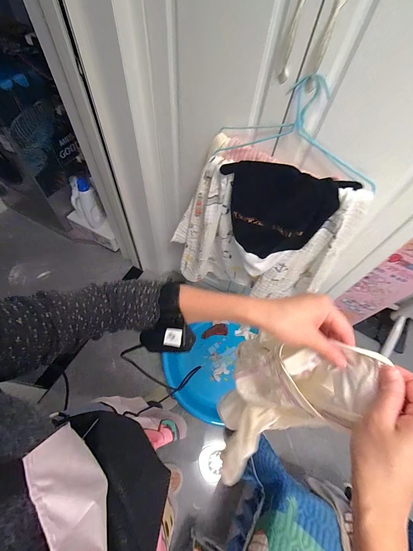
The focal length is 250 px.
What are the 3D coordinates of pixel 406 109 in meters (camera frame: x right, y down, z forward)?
(0.406, -0.340, 0.497)

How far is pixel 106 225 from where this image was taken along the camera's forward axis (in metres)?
1.453

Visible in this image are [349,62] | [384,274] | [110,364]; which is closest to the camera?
[349,62]

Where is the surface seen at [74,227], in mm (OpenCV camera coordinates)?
(-806, -301, 1492)

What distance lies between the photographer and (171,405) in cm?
120.9

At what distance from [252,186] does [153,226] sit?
0.928 meters

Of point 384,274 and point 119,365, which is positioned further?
point 119,365

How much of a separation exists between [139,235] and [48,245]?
2.216 ft

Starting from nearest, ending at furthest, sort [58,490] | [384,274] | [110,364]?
1. [58,490]
2. [384,274]
3. [110,364]

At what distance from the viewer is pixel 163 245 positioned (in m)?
1.564

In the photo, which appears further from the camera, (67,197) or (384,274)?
(67,197)

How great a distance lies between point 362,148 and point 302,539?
3.286 feet

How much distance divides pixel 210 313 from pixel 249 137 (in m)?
0.549

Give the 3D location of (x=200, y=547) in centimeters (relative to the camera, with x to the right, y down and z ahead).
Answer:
(-2.2, 88.0, 85.5)

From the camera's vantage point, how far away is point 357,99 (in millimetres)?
514

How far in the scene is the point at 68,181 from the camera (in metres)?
1.291

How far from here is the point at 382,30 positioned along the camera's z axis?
1.372 ft

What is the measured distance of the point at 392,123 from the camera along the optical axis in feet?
1.729

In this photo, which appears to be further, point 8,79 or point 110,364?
point 110,364

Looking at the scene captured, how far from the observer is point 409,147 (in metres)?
0.540

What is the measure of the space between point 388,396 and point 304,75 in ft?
1.945

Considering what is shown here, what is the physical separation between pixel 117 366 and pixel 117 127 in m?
1.133

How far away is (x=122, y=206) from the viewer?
1.386m
